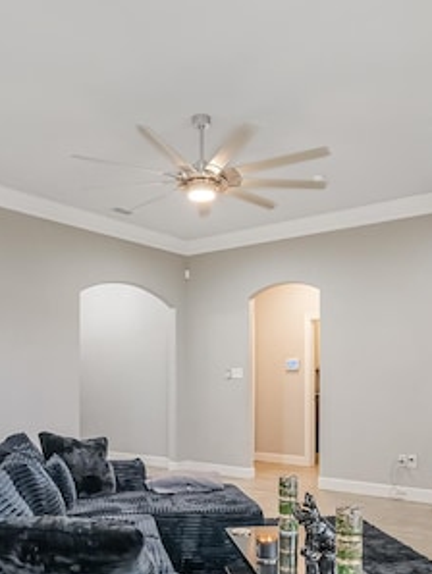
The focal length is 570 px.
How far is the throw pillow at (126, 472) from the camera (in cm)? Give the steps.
Edge pixels: (113, 474), (146, 474)
Physical span ~ 25.8 cm
Apparent span = 146 - 113 = 33 px
Depth = focal length * physical span / apparent span = 570 * 25.8 / 33 = 445.6 cm
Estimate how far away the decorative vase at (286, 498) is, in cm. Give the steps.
Edge pixels: (288, 474), (288, 516)
Physical span ~ 22.9 cm
Apparent span = 516 - 474 = 42 px
Depth = focal length * physical span / apparent span = 570 * 22.9 / 42 = 310.8 cm
